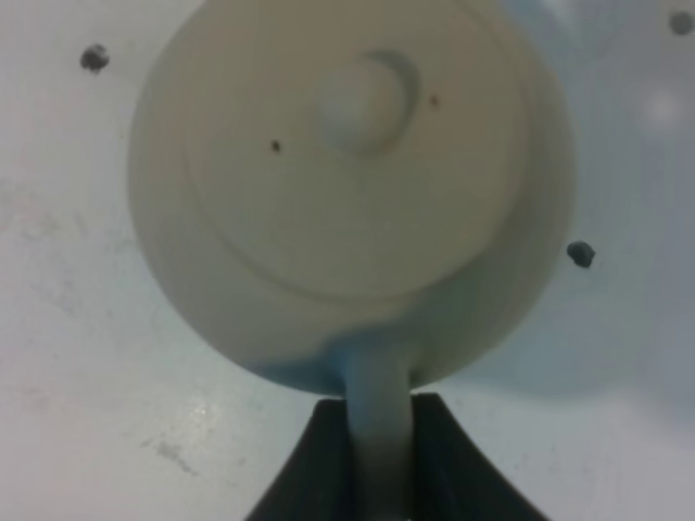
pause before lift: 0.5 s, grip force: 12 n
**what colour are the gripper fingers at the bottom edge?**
the gripper fingers are black.

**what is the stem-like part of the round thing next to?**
it's next to the gripper at the bottom of the view.

**the depth at the teapot at (349, 186)?**
About 7.0 inches from the camera.

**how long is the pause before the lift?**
the pause before the lift is 0.5 s.

**Judge whether the handle at (377, 381) lies more than 2 inches away from the camera. Yes or no?**
yes

**Which one's nearer, the point at (608, 419) or the point at (269, 188)?**
The point at (269, 188).

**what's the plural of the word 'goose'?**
the plural of 'goose' is 'geese'.

**Measure how far the point at (329, 128) and the handle at (377, 381) are from each other.**
It's about 3.5 inches.

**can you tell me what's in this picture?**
it's a blurry close-up from above of a round, pale object with a raised bump on top and a stem-like part, over a light surface with dark spots.

